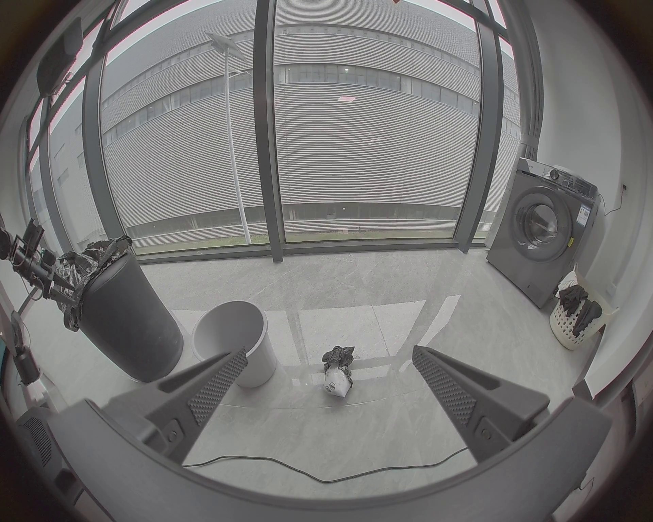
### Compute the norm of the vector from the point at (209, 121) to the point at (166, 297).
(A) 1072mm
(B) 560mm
(A) 1072mm

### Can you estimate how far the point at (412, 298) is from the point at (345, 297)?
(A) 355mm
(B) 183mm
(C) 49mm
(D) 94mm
(A) 355mm

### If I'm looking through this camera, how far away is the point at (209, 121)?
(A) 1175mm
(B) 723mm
(B) 723mm

